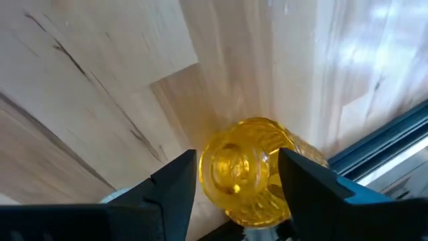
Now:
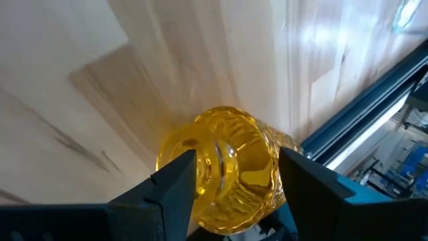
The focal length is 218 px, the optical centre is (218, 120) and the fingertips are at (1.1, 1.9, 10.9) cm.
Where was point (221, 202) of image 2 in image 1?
[255, 199]
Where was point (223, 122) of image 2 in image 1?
[258, 130]
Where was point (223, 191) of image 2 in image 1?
[256, 190]
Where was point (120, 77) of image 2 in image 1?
[185, 89]
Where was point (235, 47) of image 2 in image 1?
[279, 69]
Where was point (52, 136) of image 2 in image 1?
[128, 129]
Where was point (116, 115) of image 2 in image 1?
[176, 118]
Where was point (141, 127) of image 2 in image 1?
[192, 129]
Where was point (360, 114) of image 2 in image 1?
[389, 141]
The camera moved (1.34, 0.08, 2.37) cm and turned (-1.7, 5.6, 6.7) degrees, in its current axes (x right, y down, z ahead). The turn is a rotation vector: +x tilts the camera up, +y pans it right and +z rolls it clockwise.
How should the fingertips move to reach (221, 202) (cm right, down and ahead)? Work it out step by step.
Same point in image 1: (255, 199)
Lens distortion: small
With the camera's turn undone = (255, 199) rotated by (1.7, -5.6, -6.7) degrees = (241, 187)
Shift in x = 241 − 221 = 20 px
Pixels from centre = 241 − 218 = 23 px
Depth = (focal length × move right − pixels from centre × move ahead) ÷ shift = (218 × 1.34 − 23 × 2.37) ÷ 20 = (292.12 − 54.51) ÷ 20 = 237.61 ÷ 20 = 11.9 cm
Right of the camera = (x − centre x) × depth ÷ focal length = (221 − 218) × 11.9 ÷ 218 = 0.2 cm
Down from the camera = (y − centre y) × depth ÷ focal length = (202 − 120) × 11.9 ÷ 218 = 4.5 cm
Offset = (right, down, depth) − fingertips = (0.2, 4.5, 11.9) − (1.1, 1.9, 10.9) = (-0.9, 2.6, 1.0) cm
Between the fingers? no
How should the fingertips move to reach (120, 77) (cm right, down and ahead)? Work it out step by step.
Same point in image 1: (185, 89)
Lens distortion: small
With the camera's turn undone = (185, 89) rotated by (1.7, -5.6, -6.7) degrees = (159, 87)
Shift in x = 159 − 120 = 39 px
Pixels from centre = 159 − 218 = -59 px
Depth = (focal length × move right − pixels from centre × move ahead) ÷ shift = (218 × 1.34 − (-59) × 2.37) ÷ 39 = (292.12 − (-139.83)) ÷ 39 = 431.95 ÷ 39 = 11.1 cm
Right of the camera = (x − centre x) × depth ÷ focal length = (120 − 218) × 11.1 ÷ 218 = -5.0 cm
Down from the camera = (y − centre y) × depth ÷ focal length = (77 − 120) × 11.1 ÷ 218 = -2.2 cm
Offset = (right, down, depth) − fingertips = (-5.0, -2.2, 11.1) − (1.1, 1.9, 10.9) = (-6.1, -4.1, 0.2) cm
Between the fingers? no
